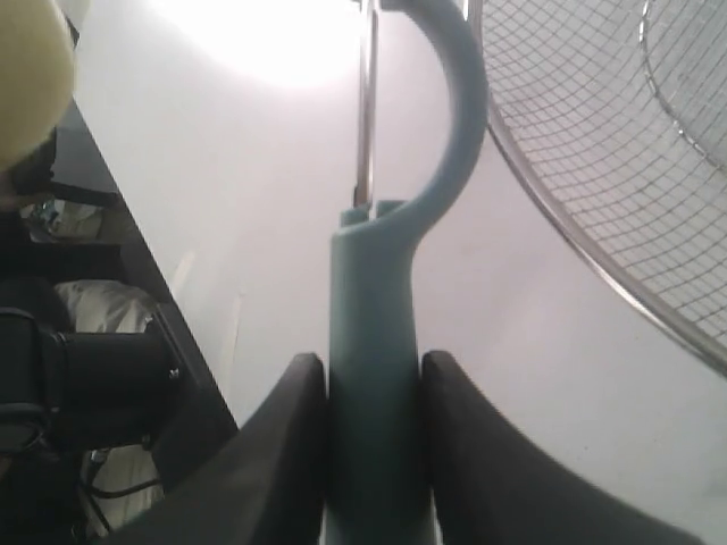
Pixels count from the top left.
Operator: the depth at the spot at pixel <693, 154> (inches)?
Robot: around 9 in
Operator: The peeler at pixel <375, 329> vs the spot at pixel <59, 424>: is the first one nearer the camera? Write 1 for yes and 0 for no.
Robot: 1
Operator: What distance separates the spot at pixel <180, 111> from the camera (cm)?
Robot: around 58 cm
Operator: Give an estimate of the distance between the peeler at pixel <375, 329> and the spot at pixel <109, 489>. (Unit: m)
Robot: around 0.50 m
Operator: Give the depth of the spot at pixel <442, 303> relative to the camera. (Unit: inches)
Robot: around 12 in
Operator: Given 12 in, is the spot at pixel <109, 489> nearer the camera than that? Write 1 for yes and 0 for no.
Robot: 0
